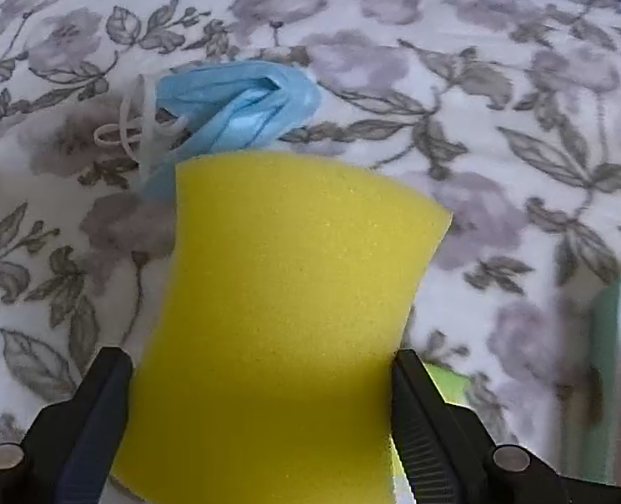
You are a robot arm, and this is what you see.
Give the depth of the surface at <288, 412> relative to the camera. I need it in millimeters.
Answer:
108 mm.
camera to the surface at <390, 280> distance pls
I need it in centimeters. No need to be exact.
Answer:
12 cm.
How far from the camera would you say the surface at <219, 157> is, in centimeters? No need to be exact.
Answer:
13 cm.
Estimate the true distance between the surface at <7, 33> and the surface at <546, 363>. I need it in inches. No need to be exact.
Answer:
17 in.
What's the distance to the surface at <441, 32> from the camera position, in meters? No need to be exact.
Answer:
0.31 m.
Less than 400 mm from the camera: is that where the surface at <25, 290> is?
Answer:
Yes.
